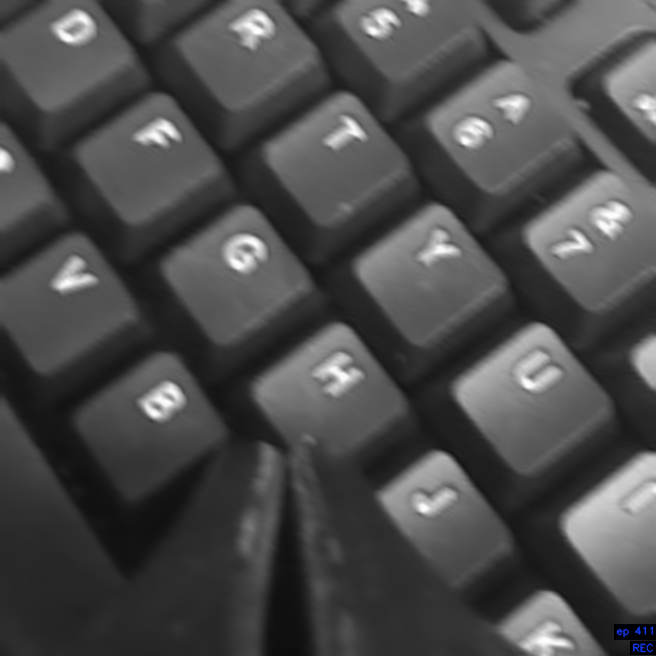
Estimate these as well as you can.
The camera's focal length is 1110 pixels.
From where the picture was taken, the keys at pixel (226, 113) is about 0.140 m away.
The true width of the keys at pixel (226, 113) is 0.018 m.
